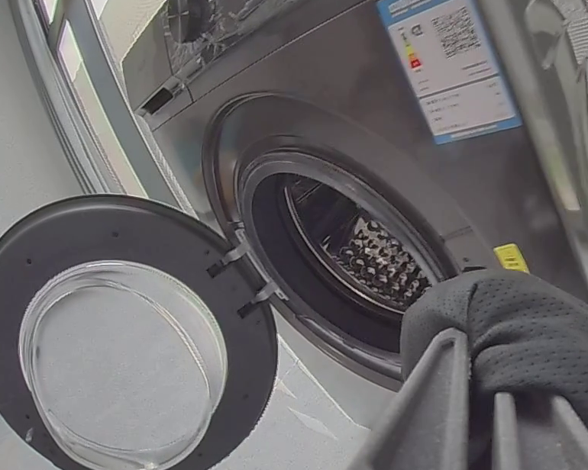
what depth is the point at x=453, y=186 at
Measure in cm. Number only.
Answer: 28.3
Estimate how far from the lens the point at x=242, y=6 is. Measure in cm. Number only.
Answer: 32.2
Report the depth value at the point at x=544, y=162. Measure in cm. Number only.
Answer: 21.9
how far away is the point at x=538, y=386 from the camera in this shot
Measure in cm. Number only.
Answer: 6.9
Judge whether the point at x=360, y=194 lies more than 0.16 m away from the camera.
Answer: Yes
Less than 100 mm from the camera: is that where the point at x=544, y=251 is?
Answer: No
